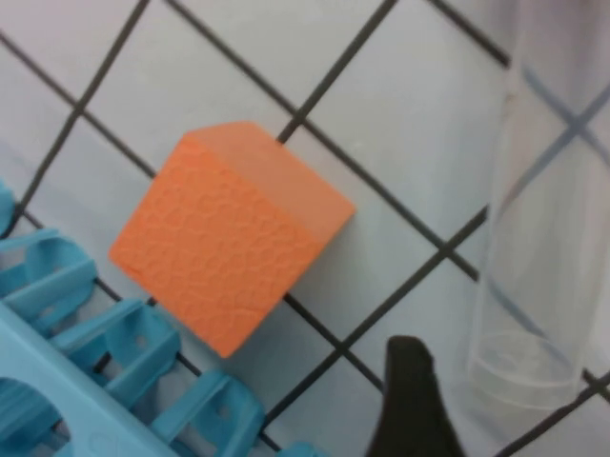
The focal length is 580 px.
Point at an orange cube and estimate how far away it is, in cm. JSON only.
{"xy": [230, 248], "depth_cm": 12.4}
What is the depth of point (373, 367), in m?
0.16
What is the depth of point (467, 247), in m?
0.14
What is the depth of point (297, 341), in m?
0.17
